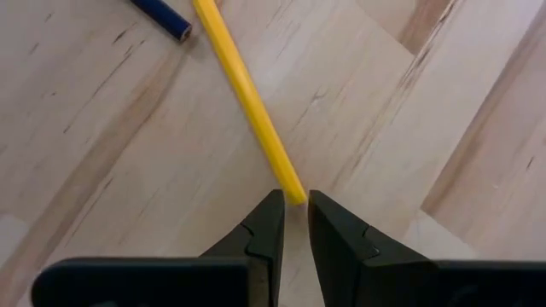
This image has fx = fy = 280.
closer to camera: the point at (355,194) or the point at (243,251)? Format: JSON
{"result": "point at (243,251)"}
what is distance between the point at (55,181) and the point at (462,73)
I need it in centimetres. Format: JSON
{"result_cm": 18.1}
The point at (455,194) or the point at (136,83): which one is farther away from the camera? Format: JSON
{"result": "point at (455,194)"}
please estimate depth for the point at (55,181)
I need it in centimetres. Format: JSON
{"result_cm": 9.7}
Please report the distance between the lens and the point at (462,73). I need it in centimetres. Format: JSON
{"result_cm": 13.4}
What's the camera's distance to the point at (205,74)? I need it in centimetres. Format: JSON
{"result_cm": 10.7}
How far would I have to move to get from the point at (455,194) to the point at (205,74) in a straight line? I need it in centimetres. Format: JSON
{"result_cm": 13.1}
